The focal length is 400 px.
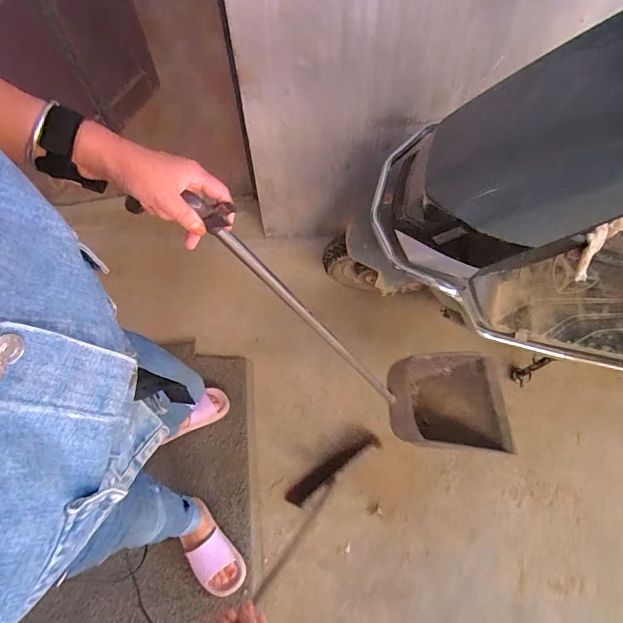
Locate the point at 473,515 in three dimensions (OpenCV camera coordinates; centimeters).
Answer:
(44.1, 55.4, 109.3)

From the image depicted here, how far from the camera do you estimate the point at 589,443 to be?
1.170 m

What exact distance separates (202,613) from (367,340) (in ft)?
2.907

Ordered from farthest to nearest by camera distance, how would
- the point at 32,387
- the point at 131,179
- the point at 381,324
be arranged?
the point at 381,324 → the point at 131,179 → the point at 32,387

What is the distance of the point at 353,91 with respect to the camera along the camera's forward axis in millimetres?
1071

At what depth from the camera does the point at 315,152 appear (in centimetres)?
120.5

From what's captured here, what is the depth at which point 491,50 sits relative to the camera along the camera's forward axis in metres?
1.003

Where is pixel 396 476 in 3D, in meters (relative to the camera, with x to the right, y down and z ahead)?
(0.231, 0.451, 1.097)

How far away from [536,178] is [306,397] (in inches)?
33.32

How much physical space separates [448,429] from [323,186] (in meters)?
0.829

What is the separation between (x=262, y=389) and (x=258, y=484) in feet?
0.895

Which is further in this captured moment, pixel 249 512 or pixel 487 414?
pixel 249 512

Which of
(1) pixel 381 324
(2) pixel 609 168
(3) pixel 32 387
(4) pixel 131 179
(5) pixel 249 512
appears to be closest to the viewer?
(3) pixel 32 387

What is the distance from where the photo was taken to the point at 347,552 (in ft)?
3.356

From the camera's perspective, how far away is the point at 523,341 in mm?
1031

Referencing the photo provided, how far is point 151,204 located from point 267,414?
901mm

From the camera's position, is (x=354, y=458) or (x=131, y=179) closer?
(x=131, y=179)

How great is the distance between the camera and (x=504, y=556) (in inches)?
40.99

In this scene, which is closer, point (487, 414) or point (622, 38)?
point (622, 38)

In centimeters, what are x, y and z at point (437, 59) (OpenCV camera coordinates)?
(32.4, -64.7, 103.2)

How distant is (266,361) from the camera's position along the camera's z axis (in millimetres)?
1295

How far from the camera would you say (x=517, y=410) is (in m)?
1.224

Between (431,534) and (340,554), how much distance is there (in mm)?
235
